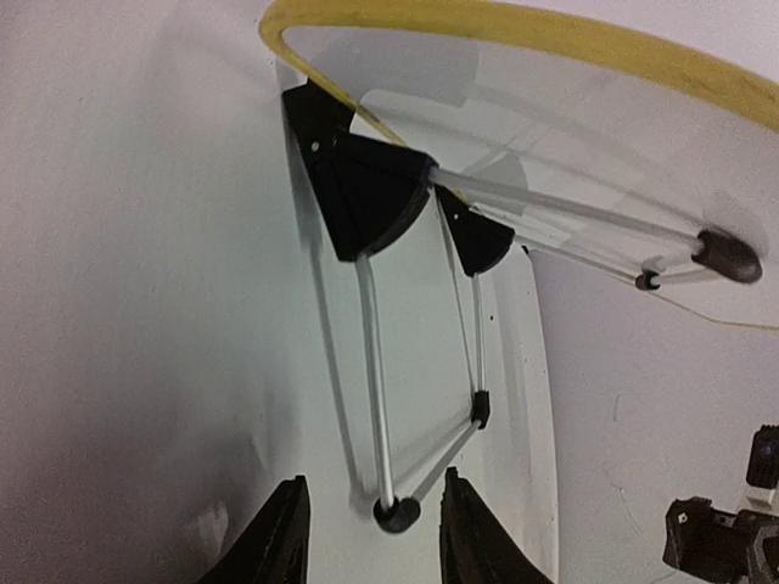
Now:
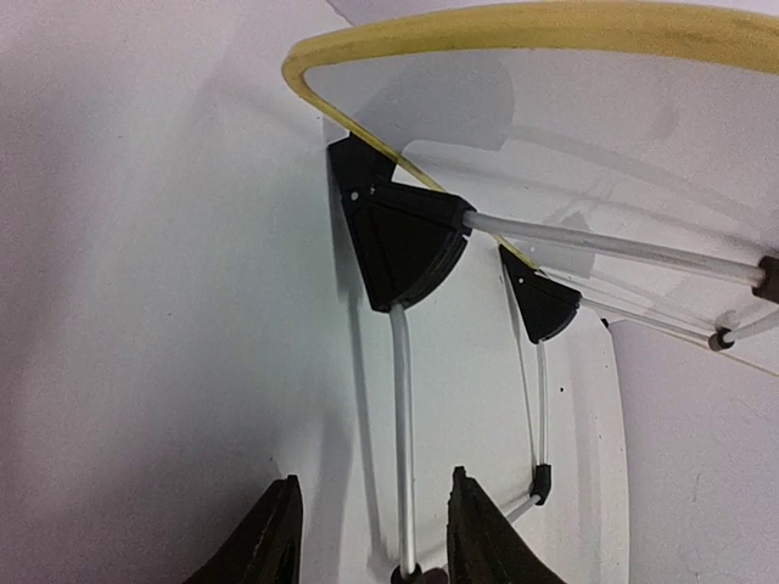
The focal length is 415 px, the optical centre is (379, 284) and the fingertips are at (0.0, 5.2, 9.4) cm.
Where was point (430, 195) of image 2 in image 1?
[395, 150]
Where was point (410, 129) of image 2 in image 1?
[371, 80]
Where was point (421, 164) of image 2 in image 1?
[379, 114]
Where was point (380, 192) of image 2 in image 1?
[342, 145]
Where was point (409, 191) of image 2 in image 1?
[373, 145]
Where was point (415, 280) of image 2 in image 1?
[382, 233]
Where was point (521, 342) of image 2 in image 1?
[456, 275]
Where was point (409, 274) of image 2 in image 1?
[375, 226]
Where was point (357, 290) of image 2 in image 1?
[318, 238]
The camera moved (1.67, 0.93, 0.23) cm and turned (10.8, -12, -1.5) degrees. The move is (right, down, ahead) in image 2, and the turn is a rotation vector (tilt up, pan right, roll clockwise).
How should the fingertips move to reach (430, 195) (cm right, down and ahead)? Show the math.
Same point in image 1: (395, 150)
Lens distortion: small
Corrected for the turn = (395, 150) rotated by (-10.8, 12, 1.5) degrees = (484, 231)
Disparity in x = 484 - 430 = 54 px
Pixels from centre = 484 - 379 = 105 px
Depth = (focal length × move right - pixels from centre × move ahead) / disparity = (415 × 1.67 - 105 × 0.23) / 54 = (693.05 - 24.15) / 54 = 668.9 / 54 = 12.4 cm
Right of the camera = (x - centre x) × depth / focal length = (430 - 379) × 12.4 / 415 = 1.5 cm
Down from the camera = (y - centre y) × depth / focal length = (195 - 284) × 12.4 / 415 = -2.7 cm
From the fingertips = (right, down, depth) - fingertips = (1.5, -2.7, 12.4) - (0.0, 5.2, 9.4) = (1.5, -7.9, 3.0) cm
Between the fingers? no
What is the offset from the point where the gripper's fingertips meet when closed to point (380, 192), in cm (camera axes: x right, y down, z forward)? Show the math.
Same point in image 1: (342, 145)
Lens distortion: small
Corrected for the turn = (342, 145) rotated by (-10.8, 12, 1.5) degrees = (432, 228)
Disparity in x = 432 - 380 = 52 px
Pixels from centre = 432 - 379 = 53 px
Depth = (focal length × move right - pixels from centre × move ahead) / disparity = (415 × 1.67 - 53 × 0.23) / 52 = (693.05 - 12.19) / 52 = 680.86 / 52 = 13.1 cm
Right of the camera = (x - centre x) × depth / focal length = (380 - 379) × 13.1 / 415 = 0.0 cm
Down from the camera = (y - centre y) × depth / focal length = (192 - 284) × 13.1 / 415 = -2.9 cm
From the fingertips = (right, down, depth) - fingertips = (0.0, -2.9, 13.1) - (0.0, 5.2, 9.4) = (0.0, -8.1, 3.7) cm
Between the fingers? no
